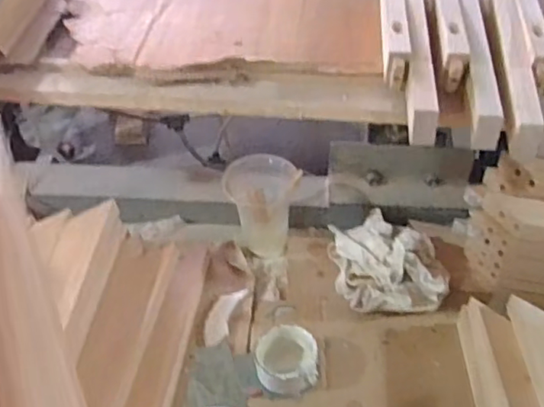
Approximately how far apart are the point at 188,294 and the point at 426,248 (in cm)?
35.6

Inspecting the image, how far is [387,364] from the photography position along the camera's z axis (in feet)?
2.513

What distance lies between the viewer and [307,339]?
2.482 feet

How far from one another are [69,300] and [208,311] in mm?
213

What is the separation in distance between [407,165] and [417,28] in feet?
0.764

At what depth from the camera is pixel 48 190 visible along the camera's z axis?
3.260ft

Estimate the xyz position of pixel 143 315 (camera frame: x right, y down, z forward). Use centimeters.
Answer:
(-16.3, 15.3, 76.3)

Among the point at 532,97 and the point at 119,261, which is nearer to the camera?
the point at 532,97

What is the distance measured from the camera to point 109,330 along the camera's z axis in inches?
29.12

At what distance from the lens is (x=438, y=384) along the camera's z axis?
0.732 metres

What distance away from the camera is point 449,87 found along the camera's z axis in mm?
751

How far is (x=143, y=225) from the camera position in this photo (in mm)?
990

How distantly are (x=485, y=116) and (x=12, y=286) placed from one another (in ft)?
1.848

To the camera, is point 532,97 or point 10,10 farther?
point 10,10

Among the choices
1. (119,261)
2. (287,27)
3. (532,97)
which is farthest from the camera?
(287,27)

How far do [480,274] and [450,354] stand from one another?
150 mm

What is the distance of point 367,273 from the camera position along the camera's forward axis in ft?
2.503

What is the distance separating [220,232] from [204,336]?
0.191 metres

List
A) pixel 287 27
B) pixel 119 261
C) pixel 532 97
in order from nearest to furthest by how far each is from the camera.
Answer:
pixel 532 97
pixel 119 261
pixel 287 27

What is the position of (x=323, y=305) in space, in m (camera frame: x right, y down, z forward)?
(0.081, 0.158, 0.852)

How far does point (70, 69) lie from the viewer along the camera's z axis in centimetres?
86.4

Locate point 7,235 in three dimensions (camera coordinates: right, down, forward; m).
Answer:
(-0.122, 0.018, 0.287)
